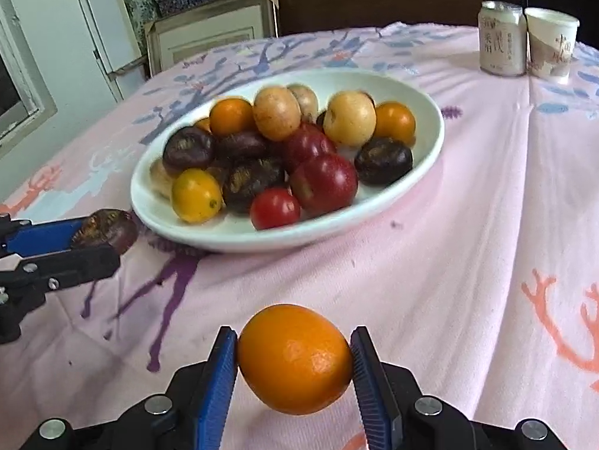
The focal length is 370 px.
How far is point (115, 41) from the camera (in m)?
1.28
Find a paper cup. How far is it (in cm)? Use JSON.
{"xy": [553, 29], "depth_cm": 28.4}
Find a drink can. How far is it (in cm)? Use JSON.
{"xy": [501, 19], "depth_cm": 31.9}
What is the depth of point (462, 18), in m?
0.92
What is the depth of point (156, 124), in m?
0.46
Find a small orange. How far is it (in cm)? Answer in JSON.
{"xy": [294, 358], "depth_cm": 10.7}
